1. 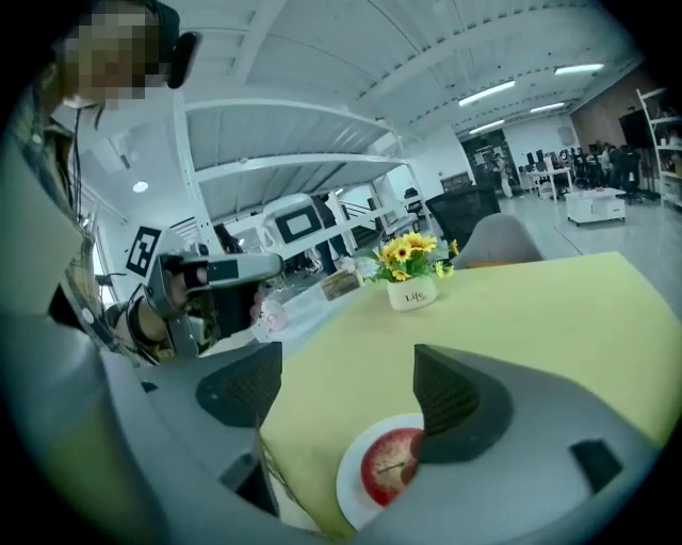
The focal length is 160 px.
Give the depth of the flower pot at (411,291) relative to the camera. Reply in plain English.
The flower pot at (411,291) sits about 36.0 cm away.

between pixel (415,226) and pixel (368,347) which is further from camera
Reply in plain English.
Pixel (415,226).

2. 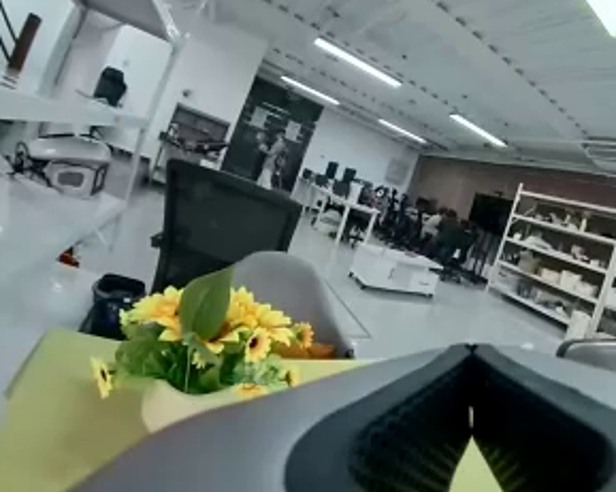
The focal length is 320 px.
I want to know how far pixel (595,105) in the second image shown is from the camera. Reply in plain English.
Roughly 240.1 cm from the viewpoint.

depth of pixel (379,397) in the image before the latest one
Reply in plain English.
The depth is 20.3 cm.

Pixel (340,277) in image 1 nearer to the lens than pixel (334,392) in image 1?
no

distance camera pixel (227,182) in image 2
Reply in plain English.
It's about 112.4 cm away.

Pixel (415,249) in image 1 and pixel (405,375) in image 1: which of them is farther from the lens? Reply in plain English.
Pixel (415,249) in image 1 is further away.

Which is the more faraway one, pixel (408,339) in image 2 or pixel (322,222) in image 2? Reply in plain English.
Pixel (322,222) in image 2 is farther.

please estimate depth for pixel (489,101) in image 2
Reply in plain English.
I'd say 369.8 cm.

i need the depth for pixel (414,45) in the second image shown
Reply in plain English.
Roughly 327.2 cm.

